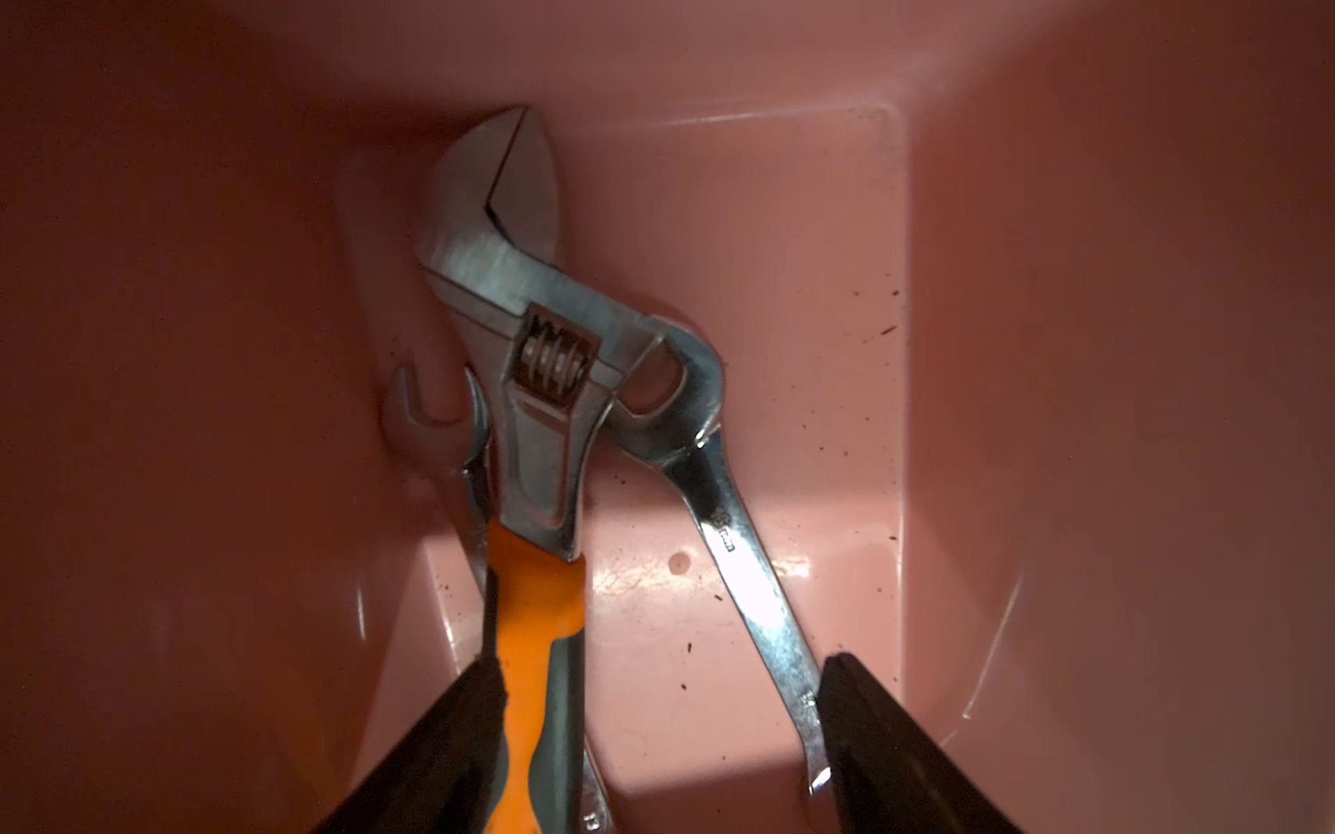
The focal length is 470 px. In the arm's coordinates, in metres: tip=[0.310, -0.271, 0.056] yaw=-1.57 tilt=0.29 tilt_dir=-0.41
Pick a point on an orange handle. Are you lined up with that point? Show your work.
Orange handle: pixel (535, 583)
Where the gripper would land: (647, 573)
Gap right in the image ≈ -0.028 m
Gap up in the image ≈ 0.010 m, after correcting for the viewing angle (in raw pixels, the point is below the landing spot)
Image right, in the arm's axes = (cos(yaw), sin(yaw)) = (cos(-1.57), sin(-1.57)) = (0.001, -1.000)
Image up, in the arm's axes = (-sin(yaw), cos(yaw)) = (1.000, 0.001)
Move = gap right × image right + gap up × image up = -0.028 × (0.001, -1.000) + 0.010 × (1.000, 0.001) = (0.010, 0.028) m
Target = tip + move = (0.310, -0.271) + (0.010, 0.028) = (0.320, -0.243) m
Distance to move = √(0.010² + 0.028²) = 0.030 m
Lined up (within 0.02 m)? 0.030 ≥ 0.02, so no
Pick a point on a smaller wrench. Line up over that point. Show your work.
Smaller wrench: pixel (669, 438)
Where the gripper would land: (647, 573)
Gap right in the image ≈ 0.005 m
Gap up in the image ≈ 0.039 m
Image right, in the arm's axes = (cos(yaw), sin(yaw)) = (cos(-1.57), sin(-1.57)) = (0.001, -1.000)
Image up, in the arm's axes = (-sin(yaw), cos(yaw)) = (1.000, 0.001)
Move = gap right × image right + gap up × image up = 0.005 × (0.001, -1.000) + 0.039 × (1.000, 0.001) = (0.039, -0.005) m
Target = tip + move = (0.310, -0.271) + (0.039, -0.005) = (0.349, -0.276) m
Distance to move = √(0.039² + (-0.005)²) = 0.039 m
Lined up before moving (within 0.02 m)? 0.039 ≥ 0.02, so no
